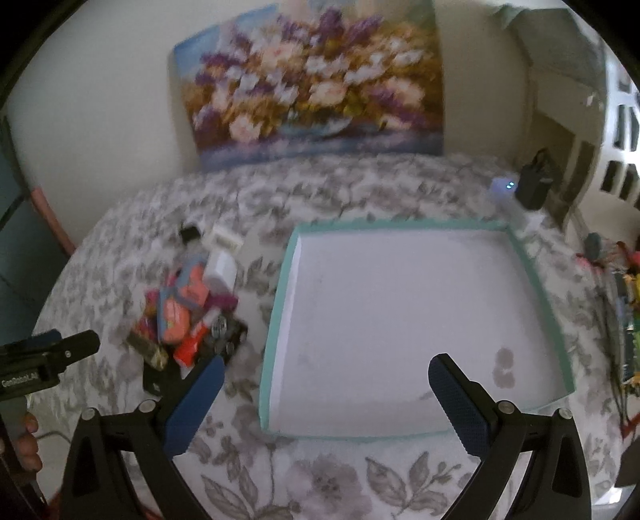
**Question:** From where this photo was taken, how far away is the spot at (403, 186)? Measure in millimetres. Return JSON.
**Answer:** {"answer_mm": 378}

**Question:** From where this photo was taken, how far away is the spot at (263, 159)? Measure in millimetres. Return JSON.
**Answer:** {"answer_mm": 514}

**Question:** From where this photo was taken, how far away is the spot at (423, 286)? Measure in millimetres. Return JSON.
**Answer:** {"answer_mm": 250}

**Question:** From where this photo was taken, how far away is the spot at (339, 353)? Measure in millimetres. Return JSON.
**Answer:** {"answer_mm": 221}

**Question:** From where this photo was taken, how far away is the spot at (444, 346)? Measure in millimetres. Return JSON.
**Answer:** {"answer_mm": 207}

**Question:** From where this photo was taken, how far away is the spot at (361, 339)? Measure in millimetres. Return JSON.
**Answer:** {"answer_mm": 226}

